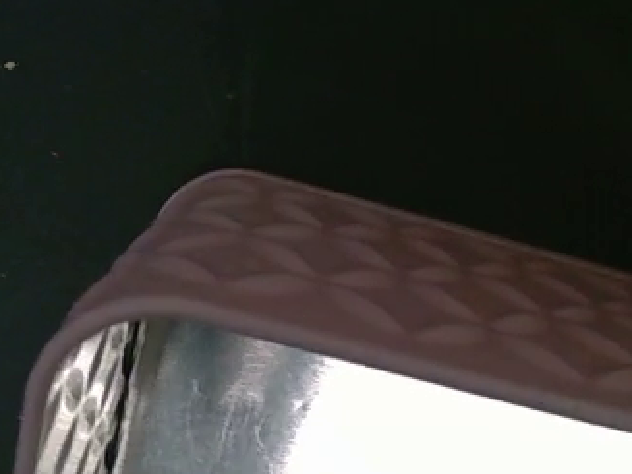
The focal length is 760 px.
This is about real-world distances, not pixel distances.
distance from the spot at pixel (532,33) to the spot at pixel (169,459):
8.5 centimeters.
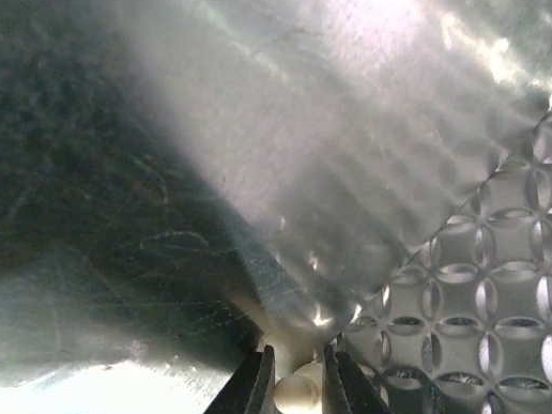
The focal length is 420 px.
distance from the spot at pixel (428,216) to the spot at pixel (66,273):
7.7 centimeters.
